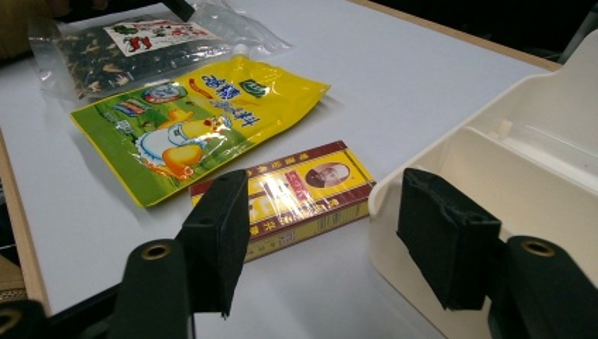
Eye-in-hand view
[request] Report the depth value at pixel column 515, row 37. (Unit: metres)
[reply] 1.809 metres or so.
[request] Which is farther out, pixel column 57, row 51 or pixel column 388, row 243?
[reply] I think pixel column 57, row 51.
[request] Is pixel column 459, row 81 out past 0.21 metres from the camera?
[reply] Yes.
